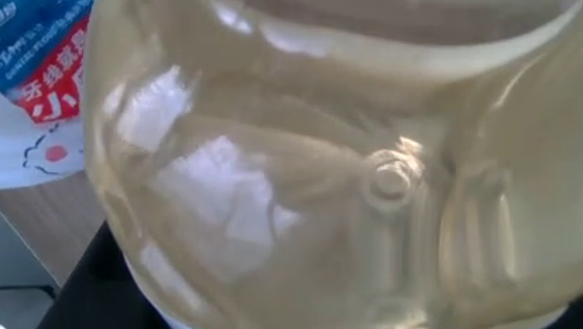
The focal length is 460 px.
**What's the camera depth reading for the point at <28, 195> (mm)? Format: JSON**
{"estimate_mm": 364}

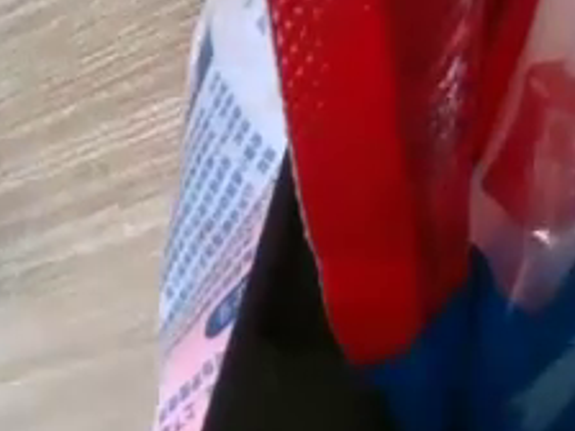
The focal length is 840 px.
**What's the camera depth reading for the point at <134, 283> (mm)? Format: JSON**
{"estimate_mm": 241}

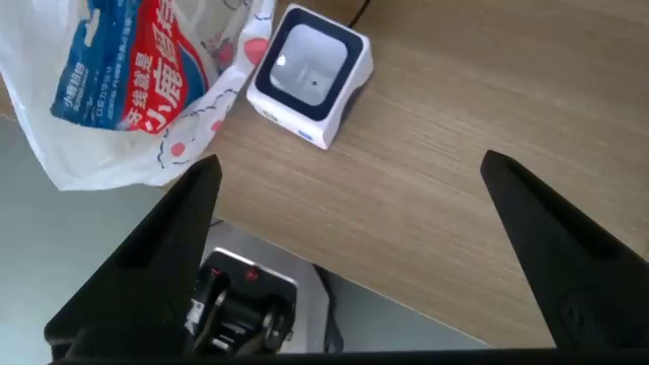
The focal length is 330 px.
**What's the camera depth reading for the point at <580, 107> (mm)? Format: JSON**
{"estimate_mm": 332}

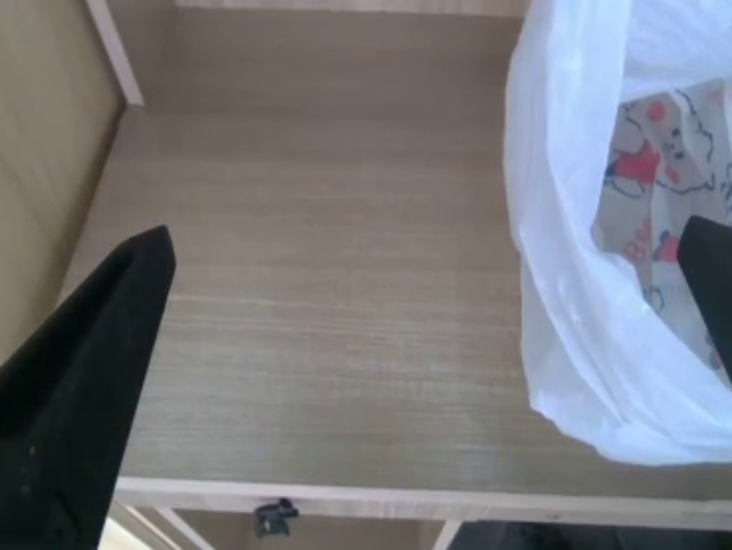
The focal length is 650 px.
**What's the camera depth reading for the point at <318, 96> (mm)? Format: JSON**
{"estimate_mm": 587}

